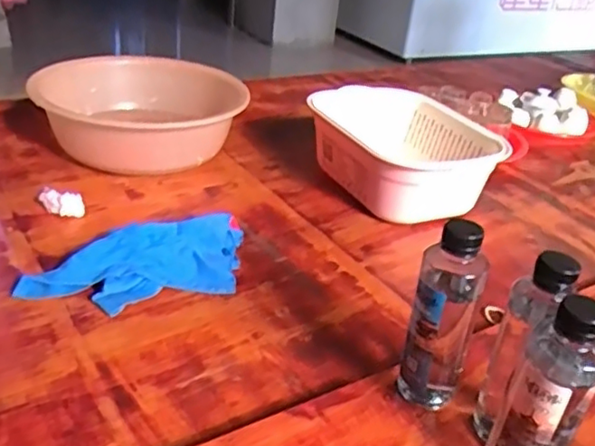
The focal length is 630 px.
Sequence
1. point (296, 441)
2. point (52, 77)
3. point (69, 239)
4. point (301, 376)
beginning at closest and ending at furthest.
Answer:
point (296, 441), point (301, 376), point (69, 239), point (52, 77)

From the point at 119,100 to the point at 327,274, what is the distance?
0.564 metres

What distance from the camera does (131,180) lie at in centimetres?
93.6

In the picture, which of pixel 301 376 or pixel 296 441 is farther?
pixel 301 376

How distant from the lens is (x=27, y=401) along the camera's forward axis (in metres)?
0.559

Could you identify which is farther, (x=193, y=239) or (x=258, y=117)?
(x=258, y=117)

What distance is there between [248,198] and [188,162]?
0.396 ft

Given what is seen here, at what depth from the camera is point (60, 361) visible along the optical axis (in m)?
0.600

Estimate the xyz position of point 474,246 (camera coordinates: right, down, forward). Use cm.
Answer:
(14.1, 1.9, 50.6)

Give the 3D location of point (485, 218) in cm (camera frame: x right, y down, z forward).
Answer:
(28.3, -0.7, 95.4)

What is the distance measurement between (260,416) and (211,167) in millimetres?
525

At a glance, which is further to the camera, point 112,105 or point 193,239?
point 112,105

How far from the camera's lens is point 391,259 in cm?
82.9

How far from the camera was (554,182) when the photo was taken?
111.5 cm

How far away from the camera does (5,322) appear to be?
2.098ft

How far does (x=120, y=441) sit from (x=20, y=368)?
5.28 inches

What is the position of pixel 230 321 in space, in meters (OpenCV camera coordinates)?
(-0.072, 0.106, 0.680)

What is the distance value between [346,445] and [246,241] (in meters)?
0.354

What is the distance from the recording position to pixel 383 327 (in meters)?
0.699

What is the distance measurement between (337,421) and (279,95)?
3.196 feet

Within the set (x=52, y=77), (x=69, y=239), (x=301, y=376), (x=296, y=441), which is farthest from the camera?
(x=52, y=77)

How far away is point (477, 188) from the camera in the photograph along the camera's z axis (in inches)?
36.35

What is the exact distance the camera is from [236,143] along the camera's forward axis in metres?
1.111
